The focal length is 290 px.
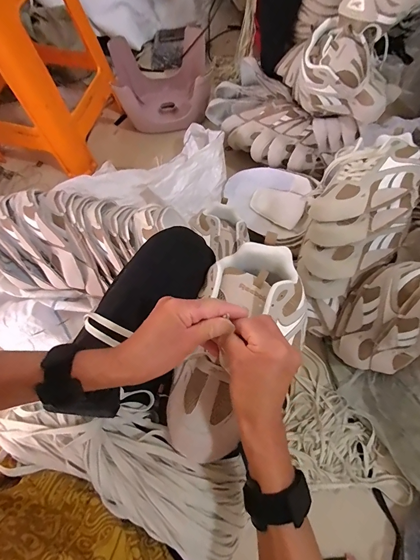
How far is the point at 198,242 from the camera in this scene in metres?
0.42

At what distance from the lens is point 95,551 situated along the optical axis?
0.886 feet

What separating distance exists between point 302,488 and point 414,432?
472 millimetres

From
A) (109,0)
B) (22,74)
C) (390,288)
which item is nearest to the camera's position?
(390,288)

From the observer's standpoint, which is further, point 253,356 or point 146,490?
point 146,490

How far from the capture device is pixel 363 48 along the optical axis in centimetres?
62.5

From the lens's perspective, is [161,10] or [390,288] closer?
[390,288]

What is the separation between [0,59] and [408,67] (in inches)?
47.94

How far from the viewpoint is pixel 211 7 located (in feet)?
3.46

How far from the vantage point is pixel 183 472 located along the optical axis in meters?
0.32

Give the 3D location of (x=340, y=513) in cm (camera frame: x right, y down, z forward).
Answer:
(26.8, 47.9, 60.4)

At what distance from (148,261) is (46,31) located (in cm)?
106.2

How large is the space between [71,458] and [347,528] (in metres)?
0.60

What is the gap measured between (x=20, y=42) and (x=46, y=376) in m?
0.78

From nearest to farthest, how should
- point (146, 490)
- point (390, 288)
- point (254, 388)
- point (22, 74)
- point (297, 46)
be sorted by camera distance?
point (254, 388), point (146, 490), point (390, 288), point (22, 74), point (297, 46)

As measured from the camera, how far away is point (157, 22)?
3.583 feet

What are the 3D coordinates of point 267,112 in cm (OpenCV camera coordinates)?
(16.4, -47.3, 83.3)

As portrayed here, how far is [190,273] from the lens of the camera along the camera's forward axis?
42.7 centimetres

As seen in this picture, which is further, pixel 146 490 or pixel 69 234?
pixel 69 234

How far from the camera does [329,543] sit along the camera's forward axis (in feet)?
1.95

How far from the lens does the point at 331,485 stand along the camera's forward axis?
615mm

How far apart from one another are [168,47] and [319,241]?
0.99 meters

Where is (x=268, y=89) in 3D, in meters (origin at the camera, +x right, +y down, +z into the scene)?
(0.169, -0.551, 0.851)
